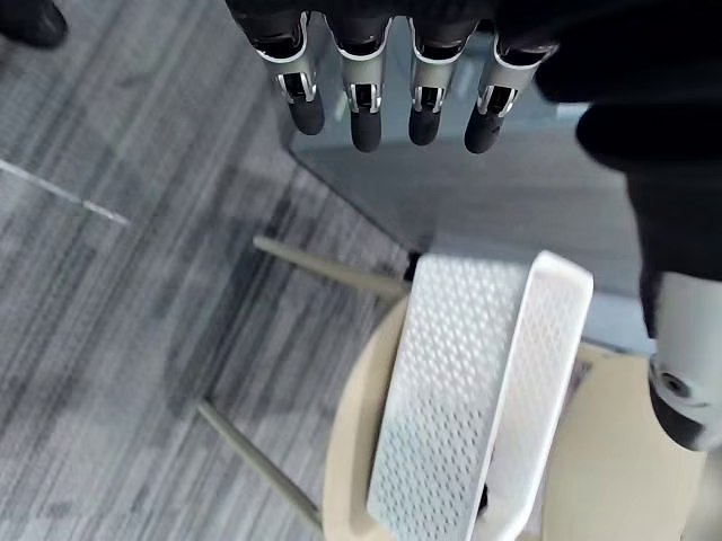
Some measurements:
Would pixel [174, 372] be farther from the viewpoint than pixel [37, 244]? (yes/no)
yes
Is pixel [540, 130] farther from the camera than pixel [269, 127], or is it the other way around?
Pixel [269, 127] lies farther out.
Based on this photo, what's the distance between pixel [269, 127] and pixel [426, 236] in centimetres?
About 44.7 centimeters apart.
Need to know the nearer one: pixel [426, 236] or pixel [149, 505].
Pixel [149, 505].
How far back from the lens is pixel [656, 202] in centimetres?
6.8 centimeters, roughly.
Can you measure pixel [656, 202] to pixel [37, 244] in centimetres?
My estimate is 66.8 centimeters.
